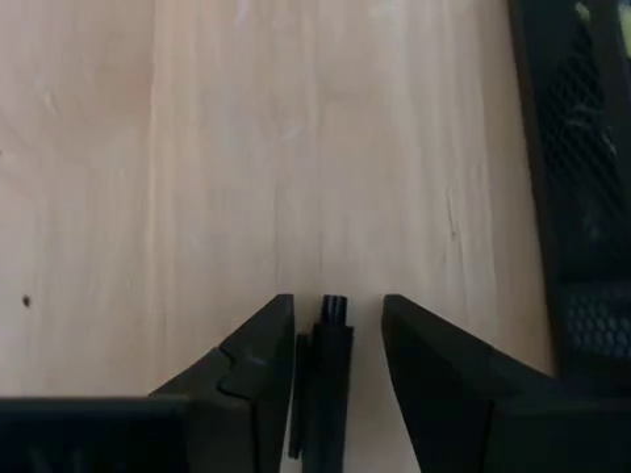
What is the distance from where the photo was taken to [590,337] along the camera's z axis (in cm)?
9.8

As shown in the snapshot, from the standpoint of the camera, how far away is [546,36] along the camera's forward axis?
0.11m

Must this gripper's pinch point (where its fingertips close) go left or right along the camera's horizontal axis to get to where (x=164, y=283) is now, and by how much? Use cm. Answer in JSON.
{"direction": "left", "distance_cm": 4.3}

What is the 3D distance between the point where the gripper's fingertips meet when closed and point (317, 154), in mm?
40

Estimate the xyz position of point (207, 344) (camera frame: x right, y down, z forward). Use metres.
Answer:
(-0.027, 0.027, 0.103)

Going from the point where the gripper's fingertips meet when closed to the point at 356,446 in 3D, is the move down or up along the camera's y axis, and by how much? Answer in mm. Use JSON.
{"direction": "down", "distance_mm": 32}

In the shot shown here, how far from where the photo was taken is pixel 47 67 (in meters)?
0.11

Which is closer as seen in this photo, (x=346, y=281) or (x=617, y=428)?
(x=617, y=428)

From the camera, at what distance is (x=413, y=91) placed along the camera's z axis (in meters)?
0.11

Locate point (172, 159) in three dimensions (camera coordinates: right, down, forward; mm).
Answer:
(-37, -20, 108)

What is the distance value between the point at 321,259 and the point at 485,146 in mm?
53

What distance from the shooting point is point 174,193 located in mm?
107

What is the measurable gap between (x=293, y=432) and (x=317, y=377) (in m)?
0.01

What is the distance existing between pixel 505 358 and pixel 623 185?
0.159 feet

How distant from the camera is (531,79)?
0.11 meters

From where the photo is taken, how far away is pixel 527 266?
4.33 inches

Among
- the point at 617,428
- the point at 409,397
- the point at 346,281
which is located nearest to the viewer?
the point at 617,428

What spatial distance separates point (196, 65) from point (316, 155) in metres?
0.04

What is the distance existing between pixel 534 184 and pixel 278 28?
0.261ft

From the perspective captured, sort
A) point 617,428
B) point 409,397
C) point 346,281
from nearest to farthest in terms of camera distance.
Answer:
point 617,428 → point 409,397 → point 346,281

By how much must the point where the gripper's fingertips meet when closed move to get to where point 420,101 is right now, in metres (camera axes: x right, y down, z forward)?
(0.022, -0.055, 0.004)

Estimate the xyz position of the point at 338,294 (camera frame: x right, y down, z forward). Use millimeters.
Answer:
(6, 15, 106)

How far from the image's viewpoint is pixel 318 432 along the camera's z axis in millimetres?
99

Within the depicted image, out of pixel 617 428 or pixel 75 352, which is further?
pixel 75 352

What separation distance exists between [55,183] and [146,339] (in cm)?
4.7

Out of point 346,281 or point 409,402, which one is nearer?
point 409,402

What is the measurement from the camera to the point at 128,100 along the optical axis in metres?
0.11
